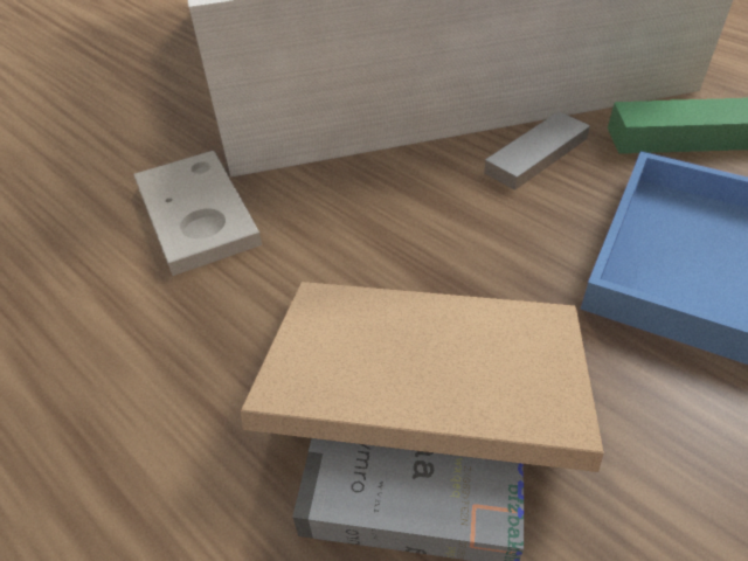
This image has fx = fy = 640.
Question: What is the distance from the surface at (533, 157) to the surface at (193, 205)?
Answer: 0.20 m

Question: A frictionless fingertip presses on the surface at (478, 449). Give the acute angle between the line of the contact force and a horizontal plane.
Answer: 14°

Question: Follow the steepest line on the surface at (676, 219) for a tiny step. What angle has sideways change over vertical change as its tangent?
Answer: 90°

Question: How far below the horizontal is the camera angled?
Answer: 46°

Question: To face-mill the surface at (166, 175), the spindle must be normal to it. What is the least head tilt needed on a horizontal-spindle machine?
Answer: 90°

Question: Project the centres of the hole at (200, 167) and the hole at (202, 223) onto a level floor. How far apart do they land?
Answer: 0.05 m

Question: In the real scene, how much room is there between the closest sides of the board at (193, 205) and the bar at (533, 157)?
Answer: 0.14 m

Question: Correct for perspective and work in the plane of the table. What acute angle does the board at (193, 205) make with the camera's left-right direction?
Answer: 64°

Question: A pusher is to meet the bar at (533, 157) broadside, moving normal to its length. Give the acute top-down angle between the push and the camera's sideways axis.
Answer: 49°

